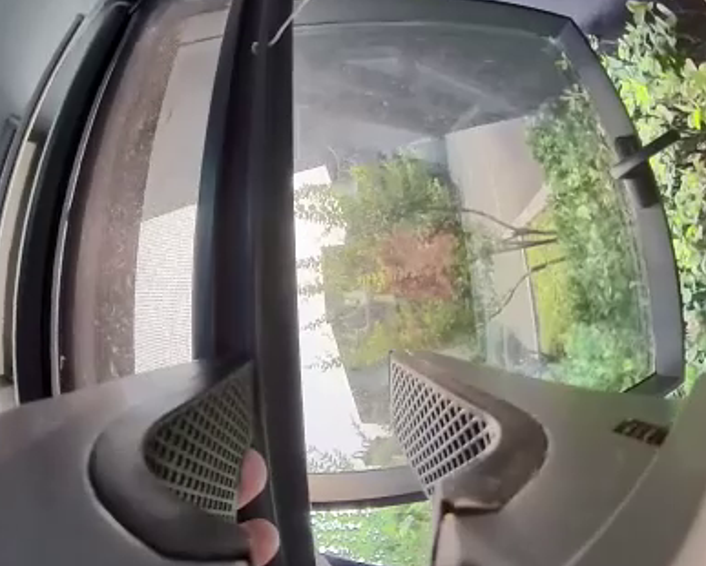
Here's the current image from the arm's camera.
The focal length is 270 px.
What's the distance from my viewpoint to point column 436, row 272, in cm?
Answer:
~32.9 cm
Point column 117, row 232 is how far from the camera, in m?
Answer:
~0.272 m
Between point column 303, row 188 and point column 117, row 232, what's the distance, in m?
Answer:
~0.242 m
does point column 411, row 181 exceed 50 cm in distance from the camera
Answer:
no
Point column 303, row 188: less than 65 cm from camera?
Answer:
yes
